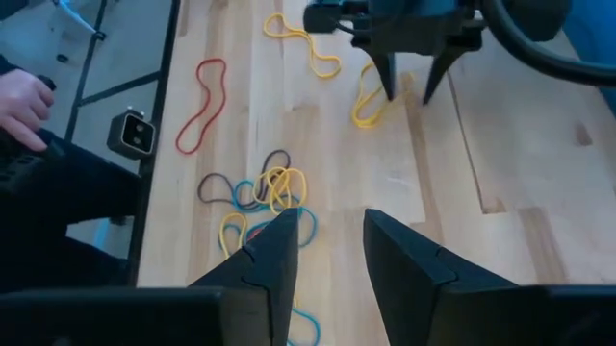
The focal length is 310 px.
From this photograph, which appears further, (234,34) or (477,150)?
(234,34)

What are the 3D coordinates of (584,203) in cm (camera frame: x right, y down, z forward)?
(20.6, 2.3, 23.0)

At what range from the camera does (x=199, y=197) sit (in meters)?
0.362

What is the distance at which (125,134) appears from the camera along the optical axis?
38.0 centimetres

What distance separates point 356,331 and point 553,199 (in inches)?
7.30

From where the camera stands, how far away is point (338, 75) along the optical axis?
1.153 ft

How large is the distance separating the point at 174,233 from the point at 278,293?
0.330m

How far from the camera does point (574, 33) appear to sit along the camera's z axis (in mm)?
263

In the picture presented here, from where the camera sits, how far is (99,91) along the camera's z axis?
2.073m

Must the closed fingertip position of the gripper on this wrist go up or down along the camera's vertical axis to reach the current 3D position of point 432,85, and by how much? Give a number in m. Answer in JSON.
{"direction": "up", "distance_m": 0.096}

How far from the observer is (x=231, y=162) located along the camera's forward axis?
363mm

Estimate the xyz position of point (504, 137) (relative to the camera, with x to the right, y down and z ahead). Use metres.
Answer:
(0.169, -0.029, 0.265)

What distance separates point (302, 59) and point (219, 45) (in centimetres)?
14.1

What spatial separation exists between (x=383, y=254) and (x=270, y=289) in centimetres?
3.9

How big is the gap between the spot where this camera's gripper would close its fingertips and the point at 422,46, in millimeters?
151

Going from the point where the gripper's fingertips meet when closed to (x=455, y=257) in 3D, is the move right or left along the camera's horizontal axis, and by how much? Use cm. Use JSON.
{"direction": "right", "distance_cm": 2.4}

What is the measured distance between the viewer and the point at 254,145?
36.0 centimetres

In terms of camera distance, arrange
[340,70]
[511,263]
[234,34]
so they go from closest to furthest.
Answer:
[511,263] < [340,70] < [234,34]

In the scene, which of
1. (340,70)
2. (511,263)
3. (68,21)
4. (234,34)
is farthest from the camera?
(68,21)

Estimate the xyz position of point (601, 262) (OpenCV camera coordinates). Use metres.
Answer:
(0.204, 0.063, 0.216)

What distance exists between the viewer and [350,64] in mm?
350

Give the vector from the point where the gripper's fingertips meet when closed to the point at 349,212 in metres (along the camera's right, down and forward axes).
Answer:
(0.030, 0.020, 0.184)

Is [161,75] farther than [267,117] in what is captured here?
Yes

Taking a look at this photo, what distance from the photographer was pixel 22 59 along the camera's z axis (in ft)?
8.517

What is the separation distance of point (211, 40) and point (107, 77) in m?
2.086

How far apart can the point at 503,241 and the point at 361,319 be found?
0.420ft
